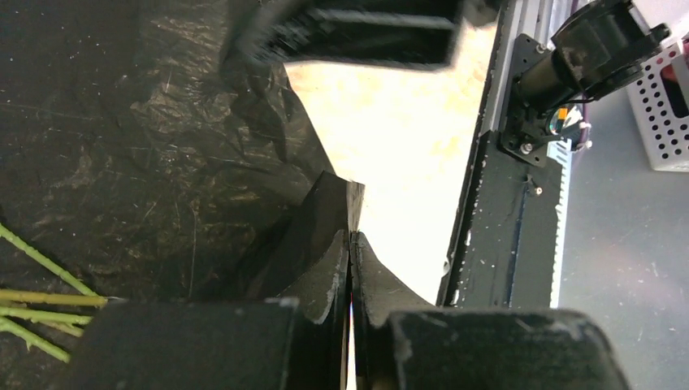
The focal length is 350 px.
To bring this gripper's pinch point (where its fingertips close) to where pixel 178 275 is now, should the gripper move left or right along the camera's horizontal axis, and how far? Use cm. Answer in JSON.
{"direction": "left", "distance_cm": 12.9}

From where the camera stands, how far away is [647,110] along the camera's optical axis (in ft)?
1.723

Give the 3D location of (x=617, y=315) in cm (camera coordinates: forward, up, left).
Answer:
(41.2, -14.3, -31.7)

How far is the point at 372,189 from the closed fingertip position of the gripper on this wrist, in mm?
199

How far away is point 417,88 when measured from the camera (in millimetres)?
403

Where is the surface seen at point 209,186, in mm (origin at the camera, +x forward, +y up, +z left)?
(287, 7, 116)

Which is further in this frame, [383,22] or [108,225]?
[108,225]

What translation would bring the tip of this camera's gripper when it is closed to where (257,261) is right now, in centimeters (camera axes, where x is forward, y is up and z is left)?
(13.6, -3.5, 7.6)

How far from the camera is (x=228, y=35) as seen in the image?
1.058ft

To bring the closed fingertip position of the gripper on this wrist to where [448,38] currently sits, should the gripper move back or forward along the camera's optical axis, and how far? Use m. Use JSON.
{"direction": "back", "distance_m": 0.029}

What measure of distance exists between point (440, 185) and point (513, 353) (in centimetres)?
35.6

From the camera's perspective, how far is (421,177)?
0.370m

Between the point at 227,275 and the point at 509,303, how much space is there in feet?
0.909

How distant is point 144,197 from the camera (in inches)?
10.56

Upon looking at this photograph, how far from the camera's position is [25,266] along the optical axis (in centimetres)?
23.1

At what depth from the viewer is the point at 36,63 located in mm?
268

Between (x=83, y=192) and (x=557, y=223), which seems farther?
(x=557, y=223)

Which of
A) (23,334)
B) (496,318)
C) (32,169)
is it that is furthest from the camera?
(32,169)

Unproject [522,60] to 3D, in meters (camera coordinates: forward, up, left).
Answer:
(0.472, 0.182, -0.234)

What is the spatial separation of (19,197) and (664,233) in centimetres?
71.5

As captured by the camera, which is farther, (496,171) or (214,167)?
(496,171)

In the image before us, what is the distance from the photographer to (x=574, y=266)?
1.347 ft

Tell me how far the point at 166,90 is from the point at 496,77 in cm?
38.6

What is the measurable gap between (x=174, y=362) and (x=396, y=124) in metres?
0.365

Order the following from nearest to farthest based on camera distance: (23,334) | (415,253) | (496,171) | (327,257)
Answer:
(327,257) < (23,334) < (415,253) < (496,171)

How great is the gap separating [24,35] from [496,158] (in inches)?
17.91

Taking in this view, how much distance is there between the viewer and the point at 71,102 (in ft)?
0.879
